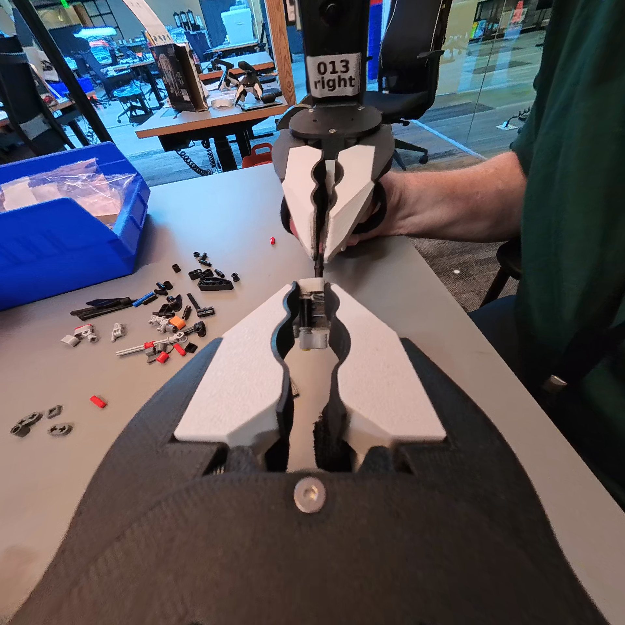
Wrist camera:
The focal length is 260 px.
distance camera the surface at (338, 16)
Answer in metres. 0.167 meters
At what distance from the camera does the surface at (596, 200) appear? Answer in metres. 0.166 meters
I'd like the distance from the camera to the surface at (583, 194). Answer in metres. 0.171 meters
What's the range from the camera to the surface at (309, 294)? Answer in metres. 0.147 meters
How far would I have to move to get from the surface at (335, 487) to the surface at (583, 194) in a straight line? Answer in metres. 0.239 meters
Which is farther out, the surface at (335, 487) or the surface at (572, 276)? the surface at (572, 276)
